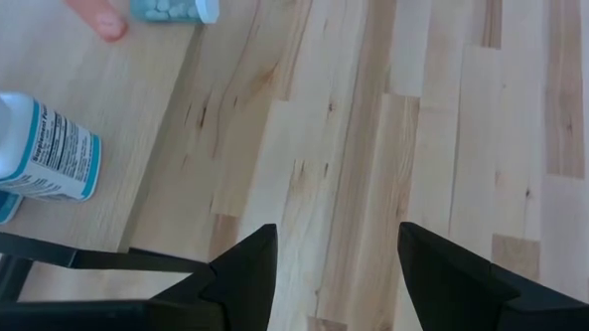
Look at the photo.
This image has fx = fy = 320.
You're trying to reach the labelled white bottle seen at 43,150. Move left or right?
left
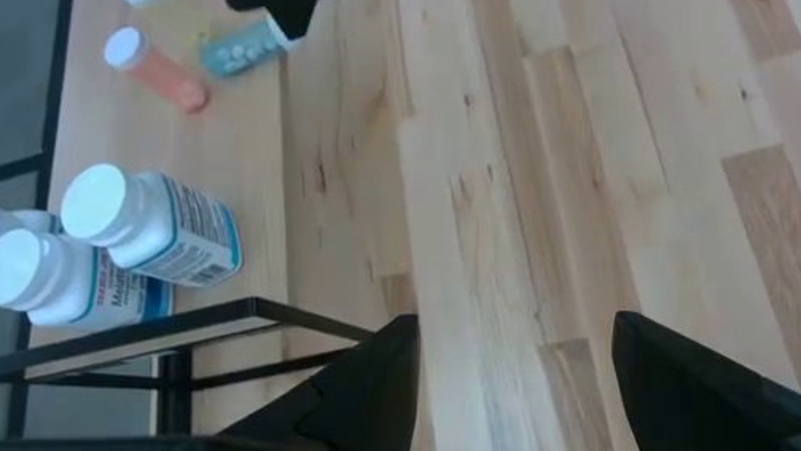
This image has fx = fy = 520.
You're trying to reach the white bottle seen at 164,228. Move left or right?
left
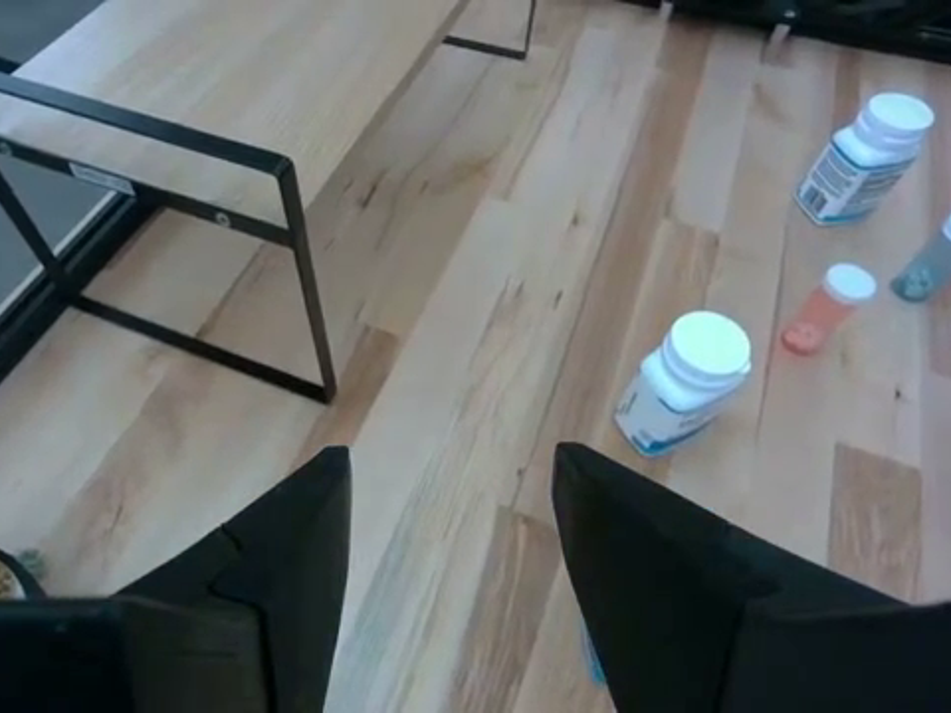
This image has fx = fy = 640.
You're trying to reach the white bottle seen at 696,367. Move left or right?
right
